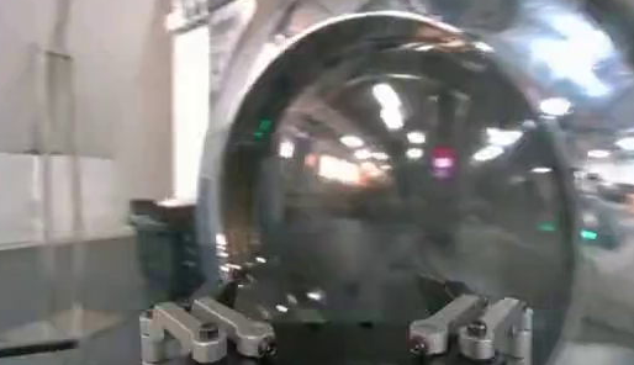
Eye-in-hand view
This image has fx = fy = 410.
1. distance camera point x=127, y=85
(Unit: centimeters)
around 178 cm
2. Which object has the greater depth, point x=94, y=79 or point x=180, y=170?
point x=180, y=170
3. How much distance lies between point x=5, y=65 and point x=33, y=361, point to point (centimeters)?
around 98 cm
